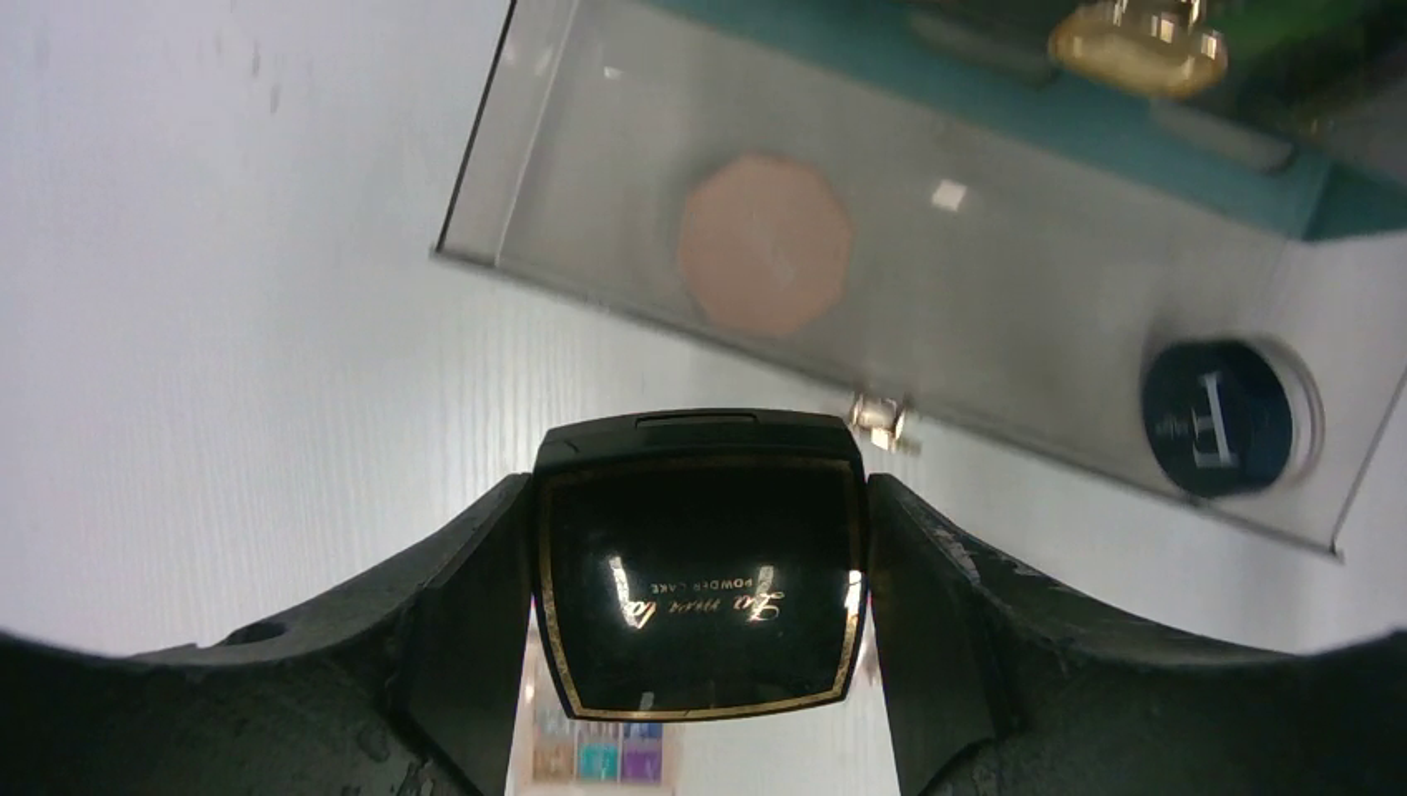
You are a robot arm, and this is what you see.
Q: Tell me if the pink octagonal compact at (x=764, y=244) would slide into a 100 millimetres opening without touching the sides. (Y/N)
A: Y
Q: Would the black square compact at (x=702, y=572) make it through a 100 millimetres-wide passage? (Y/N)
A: Y
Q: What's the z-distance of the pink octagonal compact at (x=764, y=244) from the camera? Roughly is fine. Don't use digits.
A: Two hundred sixty-five millimetres
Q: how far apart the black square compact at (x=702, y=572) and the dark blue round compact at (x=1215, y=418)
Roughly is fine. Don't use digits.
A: Two hundred thirty-eight millimetres
